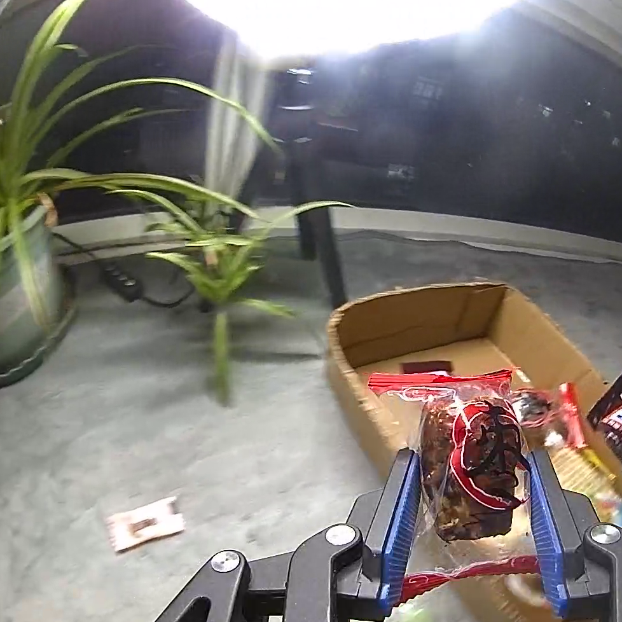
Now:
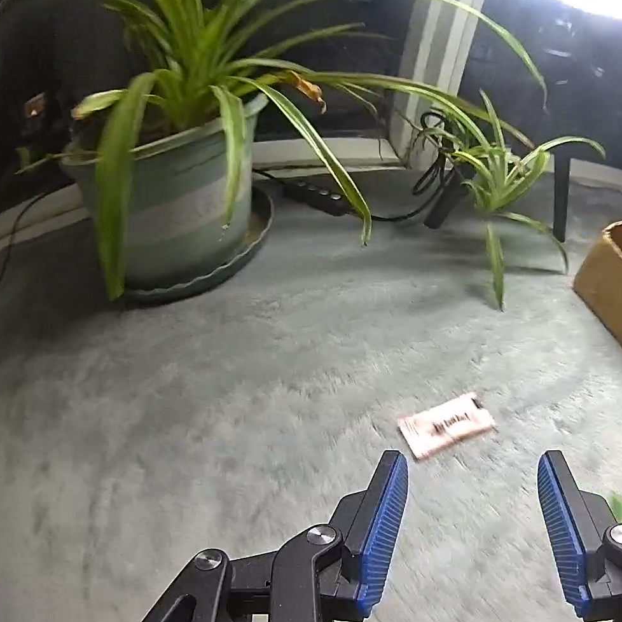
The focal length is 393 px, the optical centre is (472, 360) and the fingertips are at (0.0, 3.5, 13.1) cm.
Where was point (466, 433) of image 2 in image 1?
[155, 536]
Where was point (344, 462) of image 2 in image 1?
[67, 549]
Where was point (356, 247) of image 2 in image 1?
[130, 338]
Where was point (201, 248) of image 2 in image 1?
[12, 343]
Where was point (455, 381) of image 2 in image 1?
[164, 483]
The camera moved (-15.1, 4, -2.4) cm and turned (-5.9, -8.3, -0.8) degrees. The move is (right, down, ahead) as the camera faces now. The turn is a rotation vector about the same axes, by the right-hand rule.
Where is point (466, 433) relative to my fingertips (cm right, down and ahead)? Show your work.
In image 1: (155, 536)
Lens distortion: too large to triangulate
Estimated depth: about 21.0 cm
Right of the camera = (x - centre x) * depth / focal length = (466 - 472) * 21.0 / 393 = -0.3 cm
Down from the camera = (y - centre y) * depth / focal length = (433 - 360) * 21.0 / 393 = 3.9 cm
From the fingertips = (right, down, depth) - fingertips = (-0.3, 3.9, 21.0) - (0.0, 3.5, 13.1) = (-0.3, 0.4, 7.9) cm
Is that point where the fingertips would close? no
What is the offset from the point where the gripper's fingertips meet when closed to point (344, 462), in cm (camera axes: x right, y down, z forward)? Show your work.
In image 1: (67, 549)
Lens distortion: too large to triangulate
Estimated depth: about 18.2 cm
Right of the camera: about -6.3 cm
Down from the camera: about 5.1 cm
From the fingertips = (right, down, depth) - fingertips = (-6.3, 5.1, 18.2) - (0.0, 3.5, 13.1) = (-6.3, 1.6, 5.1) cm
Is that point where the fingertips would close? no
